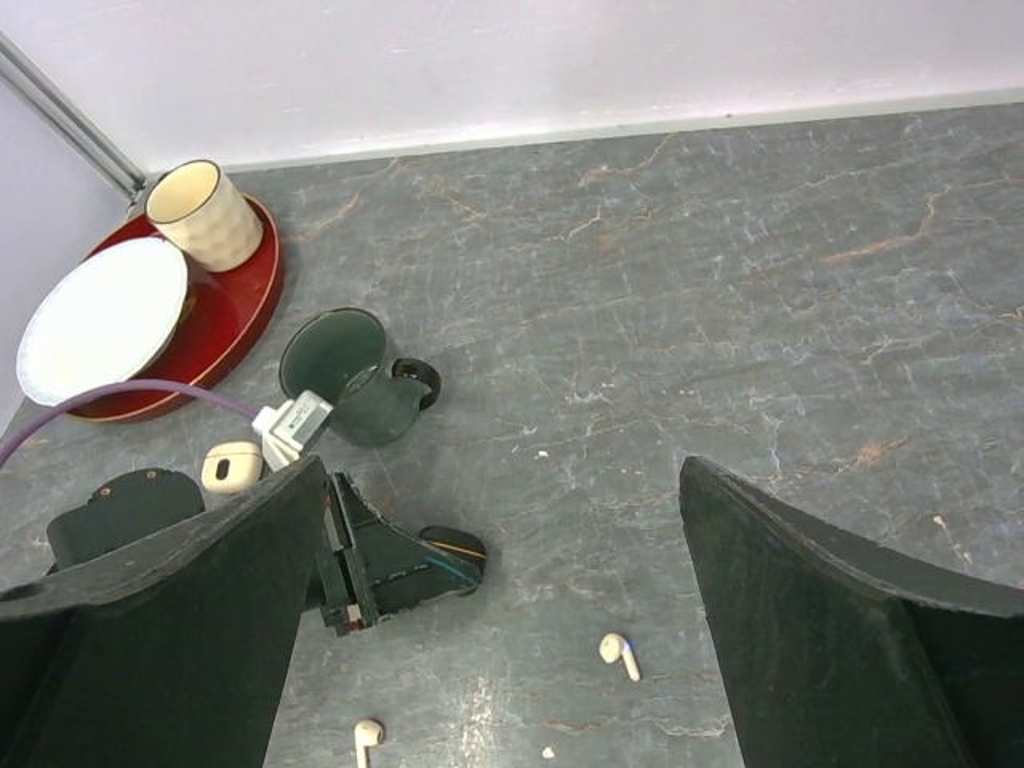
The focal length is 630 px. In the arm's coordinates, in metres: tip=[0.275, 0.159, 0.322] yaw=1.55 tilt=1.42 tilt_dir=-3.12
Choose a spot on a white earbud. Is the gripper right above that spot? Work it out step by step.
White earbud: at (613, 648)
Spot straight below the gripper: (637, 653)
Error right in the picture ≈ -0.014 m
Error up in the picture ≈ 0.003 m
Picture right, in the arm's axes = (cos(yaw), sin(yaw)) = (cos(1.55), sin(1.55)) = (0.021, 1.000)
Picture up, in the arm's axes = (-sin(yaw), cos(yaw)) = (-1.000, 0.021)
Move = error right * picture right + error up * picture up = -0.014 * (0.021, 1.000) + 0.003 * (-1.000, 0.021) = (-0.003, -0.014) m
Target = tip + move = (0.275, 0.159) + (-0.003, -0.014) = (0.272, 0.145) m
Length of the move = sqrt((-0.003)^2 + (-0.014)^2) = 0.014 m
Lined up (within 0.02 m)? 0.014 < 0.02, so yes
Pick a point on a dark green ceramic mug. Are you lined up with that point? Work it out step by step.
Dark green ceramic mug: at (343, 359)
Spot straight below the gripper: (637, 653)
Error right in the picture ≈ -0.215 m
Error up in the picture ≈ 0.236 m
Picture right, in the arm's axes = (cos(yaw), sin(yaw)) = (cos(1.55), sin(1.55)) = (0.021, 1.000)
Picture up, in the arm's axes = (-sin(yaw), cos(yaw)) = (-1.000, 0.021)
Move = error right * picture right + error up * picture up = -0.215 * (0.021, 1.000) + 0.236 * (-1.000, 0.021) = (-0.241, -0.210) m
Target = tip + move = (0.275, 0.159) + (-0.241, -0.210) = (0.034, -0.051) m
Length of the move = sqrt((-0.241)^2 + (-0.210)^2) = 0.320 m
Lined up (within 0.02 m)? 0.320 >= 0.02, so no
